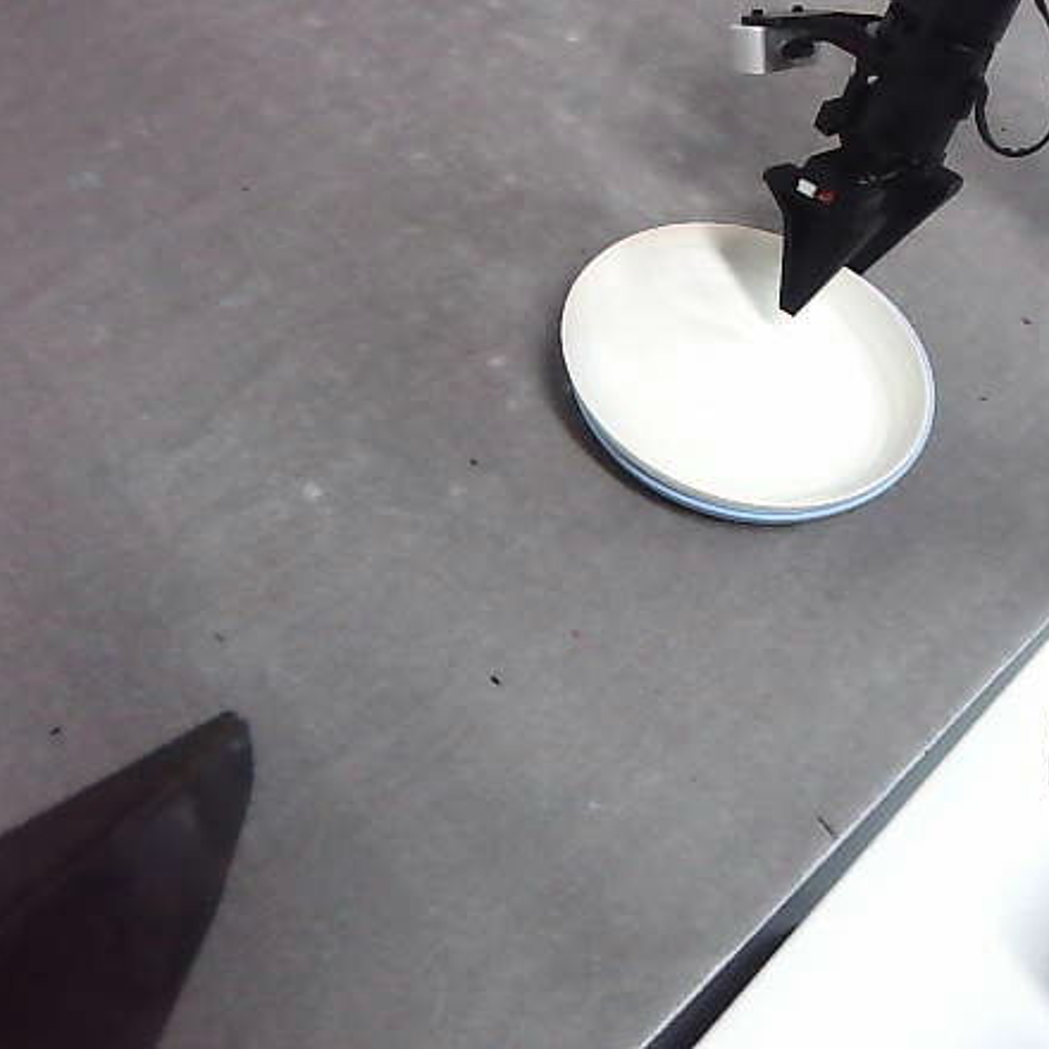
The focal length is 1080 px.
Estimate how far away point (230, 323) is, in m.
0.59
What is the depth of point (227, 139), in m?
0.67
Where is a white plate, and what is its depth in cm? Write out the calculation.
Location: (747, 411)
Endpoints: (571, 293), (915, 459)
Apparent span = √((915 − 571)² + (459 − 293)²) = 382 px
True span ≈ 20.3 cm
Depth = focal length × true span ÷ apparent span = 1080 × 20.3 ÷ 382 = 57.4 cm
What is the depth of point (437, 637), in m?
0.50
